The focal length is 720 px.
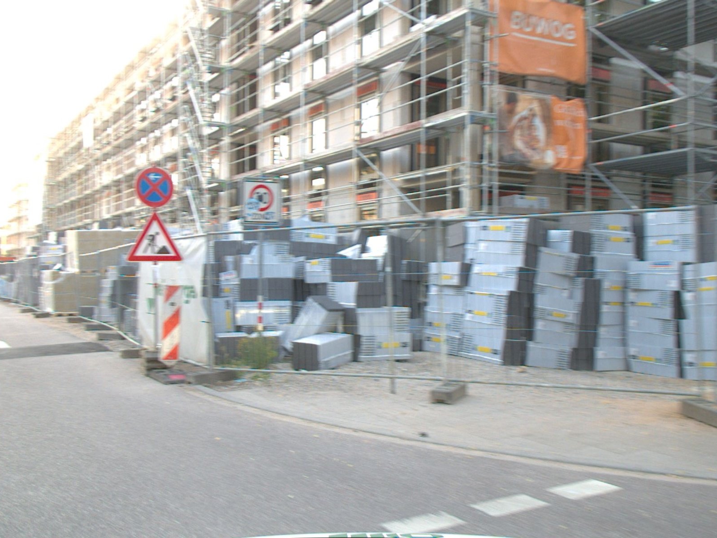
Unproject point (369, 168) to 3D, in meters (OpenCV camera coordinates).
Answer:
(0.30, -2.77, 20.99)

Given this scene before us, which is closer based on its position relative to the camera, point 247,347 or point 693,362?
point 247,347

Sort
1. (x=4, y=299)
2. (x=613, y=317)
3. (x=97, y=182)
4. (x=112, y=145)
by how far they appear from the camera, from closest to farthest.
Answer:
(x=613, y=317), (x=4, y=299), (x=112, y=145), (x=97, y=182)

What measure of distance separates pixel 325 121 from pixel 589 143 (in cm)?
820

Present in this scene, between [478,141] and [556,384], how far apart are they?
709cm

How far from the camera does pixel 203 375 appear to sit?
1019 centimetres

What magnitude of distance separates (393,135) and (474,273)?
7.34 meters

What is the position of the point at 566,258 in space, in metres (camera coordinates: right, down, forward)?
(3.82, -0.18, 13.37)

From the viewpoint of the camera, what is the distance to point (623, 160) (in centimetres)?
1921

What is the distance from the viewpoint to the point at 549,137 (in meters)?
16.1

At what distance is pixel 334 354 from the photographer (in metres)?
11.0

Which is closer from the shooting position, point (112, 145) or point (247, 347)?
point (247, 347)

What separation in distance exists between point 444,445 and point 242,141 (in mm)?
23527

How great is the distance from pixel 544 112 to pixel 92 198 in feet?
131

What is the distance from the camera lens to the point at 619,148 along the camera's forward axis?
1851 cm

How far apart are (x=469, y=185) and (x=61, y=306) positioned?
15.6m

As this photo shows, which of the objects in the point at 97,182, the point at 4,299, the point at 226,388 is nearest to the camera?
the point at 226,388

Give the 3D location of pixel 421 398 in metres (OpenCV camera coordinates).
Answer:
(0.80, 1.56, 9.14)

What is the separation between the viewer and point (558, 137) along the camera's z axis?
16.3 metres

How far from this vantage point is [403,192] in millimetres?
18985

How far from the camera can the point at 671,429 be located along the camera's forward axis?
731 cm

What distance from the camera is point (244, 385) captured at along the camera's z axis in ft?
33.1

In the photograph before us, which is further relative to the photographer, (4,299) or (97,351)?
(4,299)
